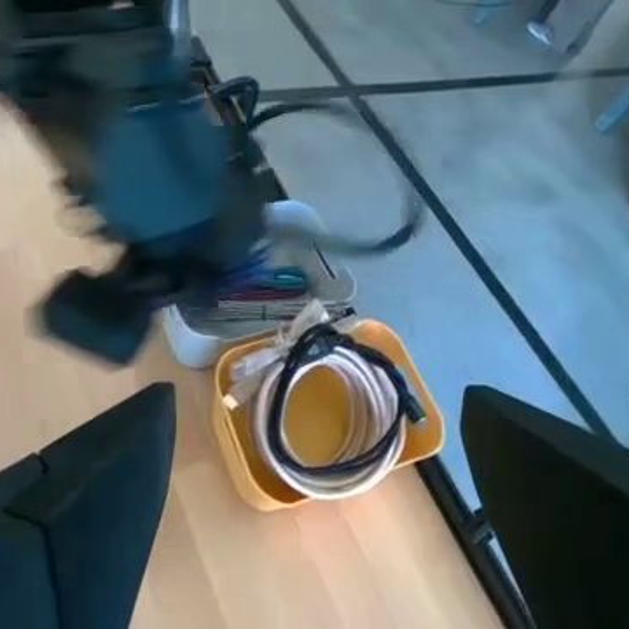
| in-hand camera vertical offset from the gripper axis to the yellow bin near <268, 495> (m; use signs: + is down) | 0.26 |
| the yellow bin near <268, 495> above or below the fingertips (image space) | below |
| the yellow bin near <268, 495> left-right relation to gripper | left |
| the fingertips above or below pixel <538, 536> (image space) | above |
